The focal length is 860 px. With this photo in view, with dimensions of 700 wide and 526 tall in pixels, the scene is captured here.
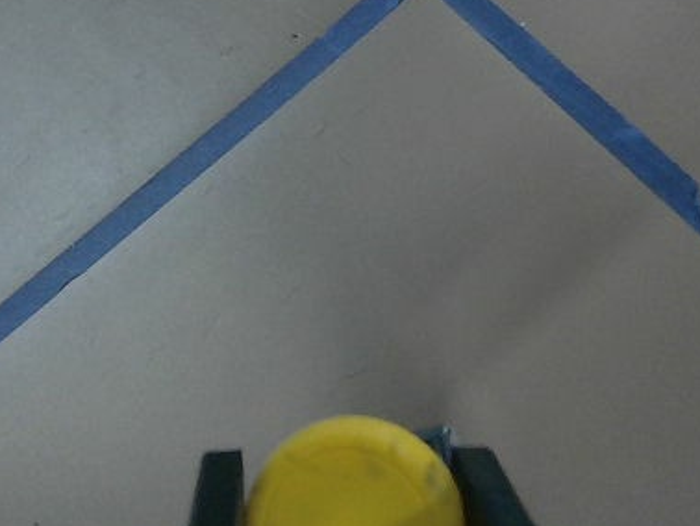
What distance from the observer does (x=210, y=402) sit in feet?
0.814

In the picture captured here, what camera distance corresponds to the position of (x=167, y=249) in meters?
0.261

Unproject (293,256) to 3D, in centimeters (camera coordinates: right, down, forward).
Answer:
(-1.7, -0.2, 25.3)

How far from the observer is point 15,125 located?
0.280 meters

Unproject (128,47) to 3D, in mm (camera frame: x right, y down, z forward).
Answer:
(-74, -72, 279)

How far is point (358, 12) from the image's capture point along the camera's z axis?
0.267 metres

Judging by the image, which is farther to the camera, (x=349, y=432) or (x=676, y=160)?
(x=676, y=160)

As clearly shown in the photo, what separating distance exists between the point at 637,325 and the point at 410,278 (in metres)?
0.060

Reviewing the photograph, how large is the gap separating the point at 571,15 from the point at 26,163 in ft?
0.583

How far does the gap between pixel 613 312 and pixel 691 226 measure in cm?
3.1

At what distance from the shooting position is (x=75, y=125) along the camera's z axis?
0.276m

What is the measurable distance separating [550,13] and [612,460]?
0.415 feet

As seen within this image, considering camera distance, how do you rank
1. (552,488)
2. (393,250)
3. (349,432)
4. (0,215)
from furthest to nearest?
1. (0,215)
2. (393,250)
3. (552,488)
4. (349,432)

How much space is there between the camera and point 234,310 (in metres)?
0.253

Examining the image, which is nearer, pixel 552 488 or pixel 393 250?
pixel 552 488

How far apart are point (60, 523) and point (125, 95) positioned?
13.3 cm

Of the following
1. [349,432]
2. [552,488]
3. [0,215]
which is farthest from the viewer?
[0,215]

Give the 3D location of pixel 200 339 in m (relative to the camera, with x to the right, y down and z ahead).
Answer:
(-0.044, 0.023, 0.253)

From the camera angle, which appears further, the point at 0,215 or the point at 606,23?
the point at 0,215

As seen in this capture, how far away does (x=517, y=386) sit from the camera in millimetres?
235

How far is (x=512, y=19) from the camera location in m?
0.257

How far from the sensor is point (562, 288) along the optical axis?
0.238 m

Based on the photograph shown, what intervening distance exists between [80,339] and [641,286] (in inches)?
6.35
